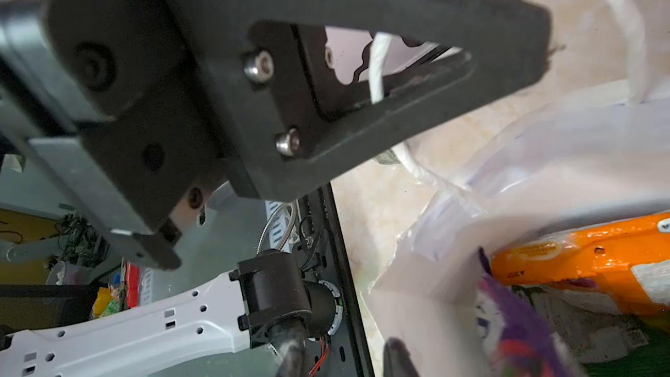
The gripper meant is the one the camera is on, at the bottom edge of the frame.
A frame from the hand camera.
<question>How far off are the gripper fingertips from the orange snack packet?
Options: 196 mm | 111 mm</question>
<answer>196 mm</answer>
